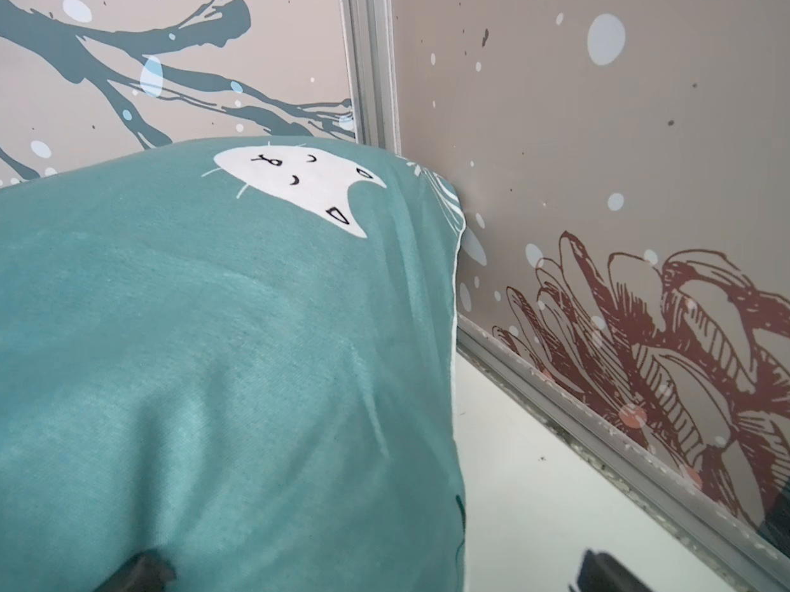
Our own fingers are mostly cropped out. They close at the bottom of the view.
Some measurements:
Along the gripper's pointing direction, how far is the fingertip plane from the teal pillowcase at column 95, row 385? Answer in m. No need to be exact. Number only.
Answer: 0.02
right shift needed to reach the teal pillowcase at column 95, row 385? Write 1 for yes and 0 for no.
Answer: 0
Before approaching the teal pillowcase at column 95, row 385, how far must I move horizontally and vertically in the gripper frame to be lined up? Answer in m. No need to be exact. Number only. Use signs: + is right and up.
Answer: -0.06, 0.03
